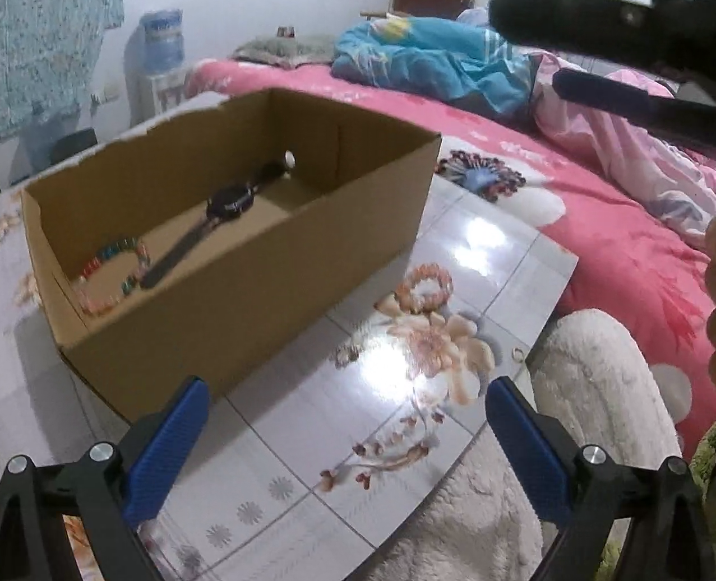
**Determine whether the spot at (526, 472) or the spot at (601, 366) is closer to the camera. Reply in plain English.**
Should be the spot at (526, 472).

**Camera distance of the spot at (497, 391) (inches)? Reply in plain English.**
Roughly 4.1 in.

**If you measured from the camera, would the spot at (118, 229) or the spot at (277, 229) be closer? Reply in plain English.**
The spot at (277, 229) is closest.

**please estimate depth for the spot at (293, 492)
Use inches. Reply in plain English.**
Depth: 6.9 in.

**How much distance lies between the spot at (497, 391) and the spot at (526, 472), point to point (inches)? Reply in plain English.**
Approximately 1.2 in.

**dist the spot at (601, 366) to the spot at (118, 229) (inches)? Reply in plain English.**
Somewhere around 18.9 in.

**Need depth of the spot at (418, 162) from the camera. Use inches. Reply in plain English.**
I'd say 9.8 in.

